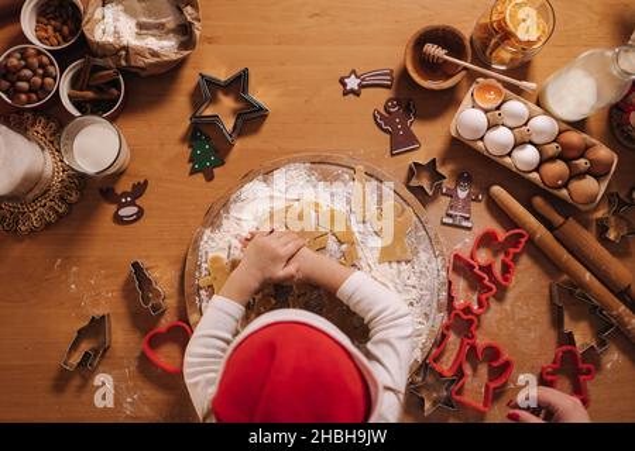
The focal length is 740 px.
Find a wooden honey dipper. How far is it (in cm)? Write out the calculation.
Position in the image: (442, 55)
Edges: (424, 50), (535, 89)
Apparent span = sqrt((535 - 424)^2 + (89 - 50)^2) = 118 px
Actual span ≈ 16.3 cm
Distance from the camera = focal length * actual span / apparent span = 740 * 16.3 / 118 = 102.2 cm
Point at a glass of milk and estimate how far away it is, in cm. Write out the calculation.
Position in the image: (95, 147)
Edges: (62, 131), (127, 164)
Apparent span = sqrt((127 - 62)^2 + (164 - 131)^2) = 73 px
Actual span ≈ 9.8 cm
Distance from the camera = focal length * actual span / apparent span = 740 * 9.8 / 73 = 99.3 cm
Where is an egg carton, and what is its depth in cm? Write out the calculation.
Position in the image: (508, 159)
Edges: (459, 106), (604, 190)
Apparent span = sqrt((604 - 459)^2 + (190 - 106)^2) = 168 px
Actual span ≈ 22.9 cm
Distance from the camera = focal length * actual span / apparent span = 740 * 22.9 / 168 = 100.9 cm
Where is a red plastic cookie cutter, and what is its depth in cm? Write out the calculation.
Position in the image: (493, 374)
Edges: (469, 406), (497, 346)
Apparent span = sqrt((497 - 469)^2 + (406 - 346)^2) = 66 px
Actual span ≈ 9.2 cm
Distance from the camera = focal length * actual span / apparent span = 740 * 9.2 / 66 = 103.2 cm
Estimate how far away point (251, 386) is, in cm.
79.1
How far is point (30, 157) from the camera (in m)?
0.981
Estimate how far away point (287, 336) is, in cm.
82.5
